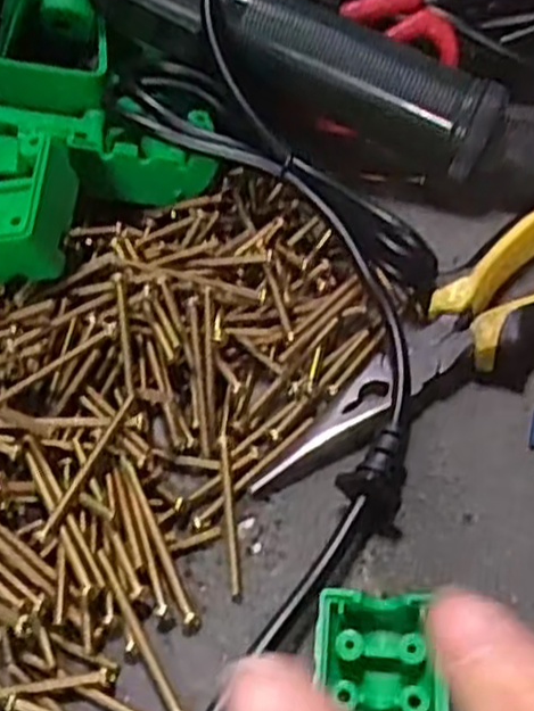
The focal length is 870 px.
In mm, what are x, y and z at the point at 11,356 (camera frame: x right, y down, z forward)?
(-83, 0, 288)

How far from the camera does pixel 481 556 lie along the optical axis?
270 mm

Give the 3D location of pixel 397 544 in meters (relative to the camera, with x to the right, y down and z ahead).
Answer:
(0.041, 0.059, 0.271)

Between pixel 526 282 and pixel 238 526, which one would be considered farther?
pixel 526 282

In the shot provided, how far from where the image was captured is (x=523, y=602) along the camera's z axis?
0.861 ft

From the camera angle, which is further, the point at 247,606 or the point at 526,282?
the point at 526,282

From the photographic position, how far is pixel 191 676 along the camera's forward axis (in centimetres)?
25.6

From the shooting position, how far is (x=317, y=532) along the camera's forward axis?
0.28m

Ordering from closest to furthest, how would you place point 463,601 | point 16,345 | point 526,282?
point 463,601
point 16,345
point 526,282

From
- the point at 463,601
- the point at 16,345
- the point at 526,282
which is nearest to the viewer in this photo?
the point at 463,601

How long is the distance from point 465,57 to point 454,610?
13.41 inches

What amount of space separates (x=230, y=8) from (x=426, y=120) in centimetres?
9.3

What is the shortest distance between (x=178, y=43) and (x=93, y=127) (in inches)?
1.95

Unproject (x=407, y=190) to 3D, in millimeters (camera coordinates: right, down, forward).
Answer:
(63, -74, 391)

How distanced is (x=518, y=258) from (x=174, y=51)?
16.6 cm

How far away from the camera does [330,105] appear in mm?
380

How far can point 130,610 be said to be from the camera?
0.26 metres

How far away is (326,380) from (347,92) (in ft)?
0.44

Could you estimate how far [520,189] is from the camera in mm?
372

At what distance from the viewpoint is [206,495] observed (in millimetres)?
292

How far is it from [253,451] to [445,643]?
155mm

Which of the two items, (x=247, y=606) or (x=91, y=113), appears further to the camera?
(x=91, y=113)

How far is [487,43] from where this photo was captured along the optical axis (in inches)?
16.60
